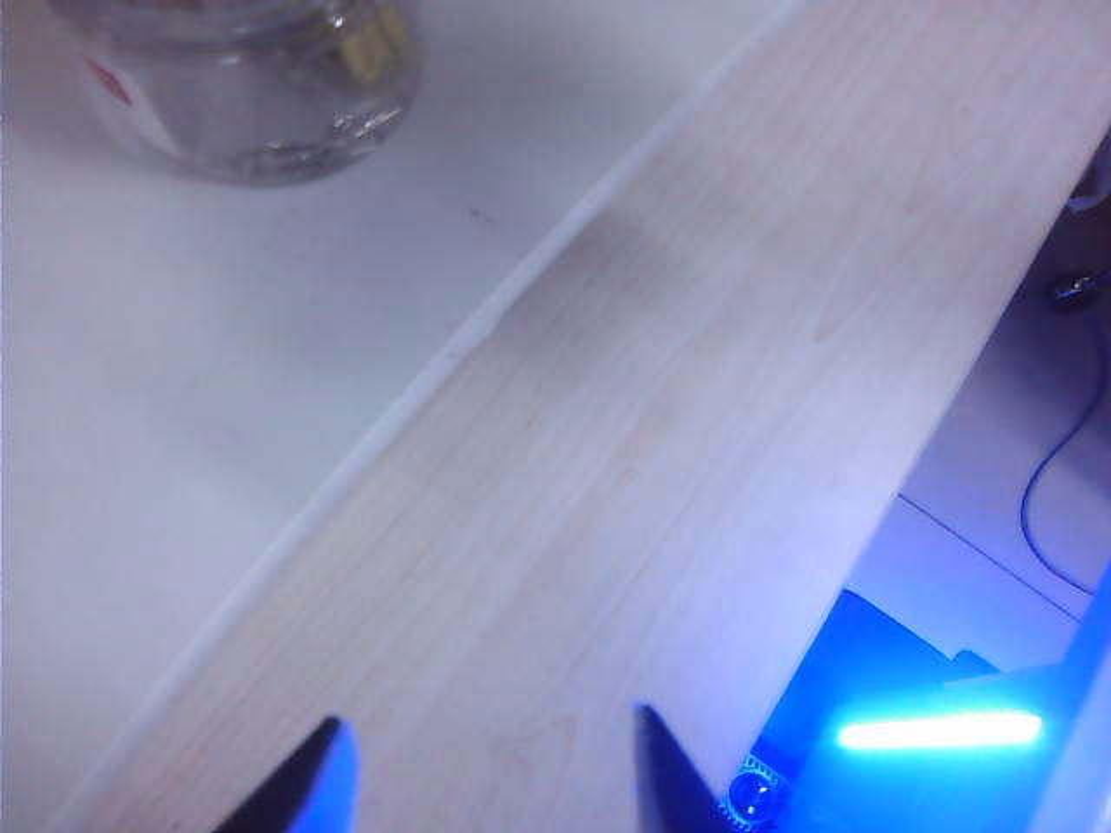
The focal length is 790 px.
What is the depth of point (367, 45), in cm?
25.5
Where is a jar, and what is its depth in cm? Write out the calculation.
Position in the image: (249, 91)
Opposite edges: (94, 91), (415, 91)
Span in the image = 415 − 94 = 321 px
True span ≈ 9.9 cm
Distance from the camera = focal length × true span ÷ span in the image = 790 × 9.9 ÷ 321 = 24.4 cm
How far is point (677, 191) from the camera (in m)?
0.332
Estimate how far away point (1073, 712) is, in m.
0.280
